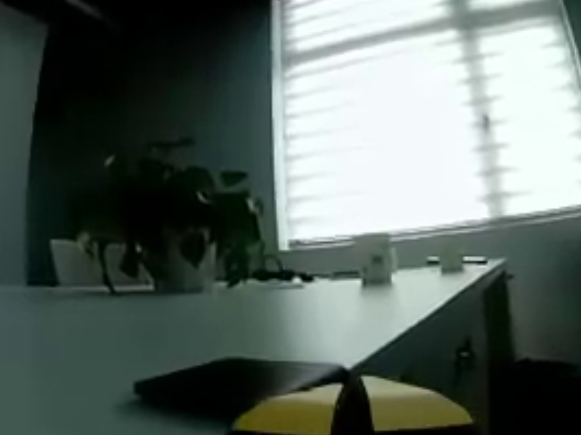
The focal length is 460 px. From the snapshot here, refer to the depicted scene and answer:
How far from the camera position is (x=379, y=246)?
0.81 metres

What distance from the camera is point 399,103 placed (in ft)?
7.92

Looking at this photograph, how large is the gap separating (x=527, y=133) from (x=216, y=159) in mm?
1833

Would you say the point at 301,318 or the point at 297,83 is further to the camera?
the point at 297,83

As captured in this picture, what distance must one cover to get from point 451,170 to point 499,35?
2.650 feet

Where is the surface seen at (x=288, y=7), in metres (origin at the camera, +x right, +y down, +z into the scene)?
(-0.042, -1.399, 2.850)

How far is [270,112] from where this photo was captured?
2.71m

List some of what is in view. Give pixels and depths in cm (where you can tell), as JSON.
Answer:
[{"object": "plant", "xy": [159, 214], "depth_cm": 91.2}, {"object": "windows", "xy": [431, 81]}]

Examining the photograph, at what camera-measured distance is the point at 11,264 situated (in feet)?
8.97

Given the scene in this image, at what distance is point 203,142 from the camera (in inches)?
114.33

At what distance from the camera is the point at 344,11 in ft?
8.65

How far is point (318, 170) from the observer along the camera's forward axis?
2.61 m

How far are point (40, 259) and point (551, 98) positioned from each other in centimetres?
372.0

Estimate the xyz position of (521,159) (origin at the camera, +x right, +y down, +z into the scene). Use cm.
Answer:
(114.8, -27.0, 206.9)

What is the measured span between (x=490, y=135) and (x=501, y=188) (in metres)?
0.28

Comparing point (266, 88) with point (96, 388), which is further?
point (266, 88)

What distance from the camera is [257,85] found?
2783mm

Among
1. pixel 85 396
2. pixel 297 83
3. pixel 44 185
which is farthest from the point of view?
pixel 44 185
